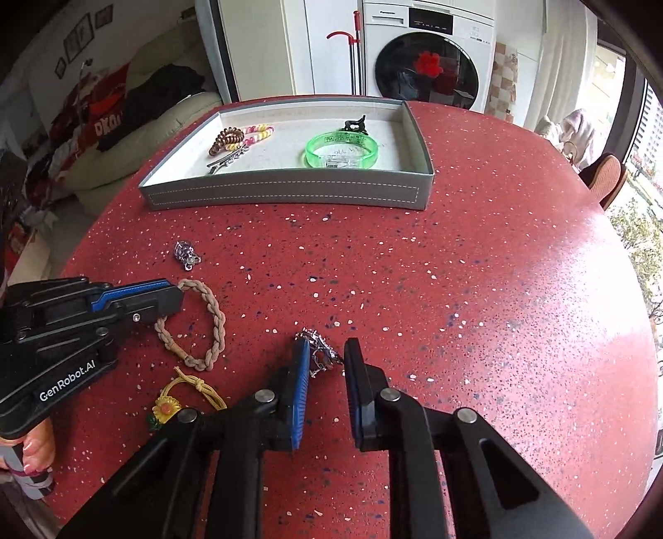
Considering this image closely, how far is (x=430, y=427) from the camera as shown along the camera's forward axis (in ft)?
0.210

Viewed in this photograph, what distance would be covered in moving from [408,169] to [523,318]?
0.170 meters

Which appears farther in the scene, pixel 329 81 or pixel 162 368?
pixel 329 81

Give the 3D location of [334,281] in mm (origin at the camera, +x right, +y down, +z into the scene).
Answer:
(6, -1, 165)

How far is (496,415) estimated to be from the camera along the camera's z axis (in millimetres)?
107

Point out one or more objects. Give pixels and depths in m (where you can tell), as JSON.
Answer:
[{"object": "grey tray", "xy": [286, 195], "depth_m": 0.203}, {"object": "braided tan bracelet", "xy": [216, 324]}, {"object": "red speckled table", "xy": [456, 270], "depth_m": 0.162}, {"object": "green bangle", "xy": [342, 151]}, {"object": "yellow flower hair tie", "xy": [182, 398]}, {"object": "silver heart pendant", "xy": [185, 252], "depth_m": 0.184}]

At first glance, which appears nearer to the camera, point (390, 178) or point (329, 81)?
point (390, 178)

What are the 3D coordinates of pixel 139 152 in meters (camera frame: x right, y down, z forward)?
(-0.745, -0.525, 0.721)

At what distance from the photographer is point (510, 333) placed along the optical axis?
13.2 cm

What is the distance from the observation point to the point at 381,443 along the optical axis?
0.208 ft

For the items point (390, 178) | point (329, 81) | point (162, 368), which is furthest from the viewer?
point (329, 81)

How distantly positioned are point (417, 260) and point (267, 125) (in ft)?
1.007

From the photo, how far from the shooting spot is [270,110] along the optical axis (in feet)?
1.023

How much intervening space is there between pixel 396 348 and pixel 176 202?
0.793ft

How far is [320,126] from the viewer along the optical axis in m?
0.298

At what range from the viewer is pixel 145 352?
14.4 cm

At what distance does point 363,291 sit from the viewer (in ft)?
0.522

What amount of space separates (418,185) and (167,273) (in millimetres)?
211
